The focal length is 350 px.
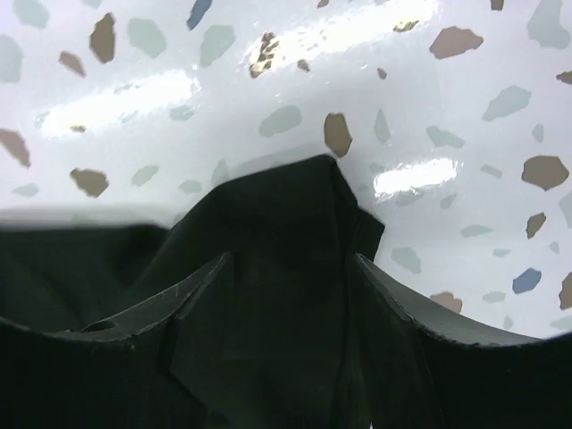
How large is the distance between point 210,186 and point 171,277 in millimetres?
48

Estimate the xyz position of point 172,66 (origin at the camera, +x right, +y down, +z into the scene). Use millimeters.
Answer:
(-54, -69, 158)

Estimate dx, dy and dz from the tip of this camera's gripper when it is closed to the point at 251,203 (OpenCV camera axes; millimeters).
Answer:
(-18, -26, 18)

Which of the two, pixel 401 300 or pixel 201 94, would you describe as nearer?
pixel 401 300

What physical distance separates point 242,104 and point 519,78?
0.398ft

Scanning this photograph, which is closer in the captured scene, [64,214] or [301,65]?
[301,65]

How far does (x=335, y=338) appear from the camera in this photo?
0.188m

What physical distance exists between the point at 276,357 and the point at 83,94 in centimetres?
16.3

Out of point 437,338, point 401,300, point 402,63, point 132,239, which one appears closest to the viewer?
point 437,338

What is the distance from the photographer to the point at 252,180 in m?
0.167

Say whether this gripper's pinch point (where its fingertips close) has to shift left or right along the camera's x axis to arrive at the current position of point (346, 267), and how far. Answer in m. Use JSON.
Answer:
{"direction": "right", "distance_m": 0.028}

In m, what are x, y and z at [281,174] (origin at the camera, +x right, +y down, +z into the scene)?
(-0.006, -0.021, 0.166)

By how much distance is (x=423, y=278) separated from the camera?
184mm

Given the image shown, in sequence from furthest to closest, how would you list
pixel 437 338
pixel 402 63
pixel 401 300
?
1. pixel 402 63
2. pixel 401 300
3. pixel 437 338

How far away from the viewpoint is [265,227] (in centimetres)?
17.0

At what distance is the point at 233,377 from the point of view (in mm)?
188

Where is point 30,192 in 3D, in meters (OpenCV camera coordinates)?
(-0.139, -0.015, 0.184)

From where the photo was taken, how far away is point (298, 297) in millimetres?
181

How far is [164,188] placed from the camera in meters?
0.178

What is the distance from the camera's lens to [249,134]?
166mm

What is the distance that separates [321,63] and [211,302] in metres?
0.110

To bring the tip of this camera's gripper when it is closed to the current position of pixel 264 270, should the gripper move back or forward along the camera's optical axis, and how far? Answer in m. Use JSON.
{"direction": "forward", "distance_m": 0.027}

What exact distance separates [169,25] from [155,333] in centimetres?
13.9

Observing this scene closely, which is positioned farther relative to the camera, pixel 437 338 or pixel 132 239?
pixel 132 239

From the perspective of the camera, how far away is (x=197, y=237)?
0.166 m

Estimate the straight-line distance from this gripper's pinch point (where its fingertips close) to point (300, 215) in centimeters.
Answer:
2.8

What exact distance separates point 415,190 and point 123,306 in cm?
15.3
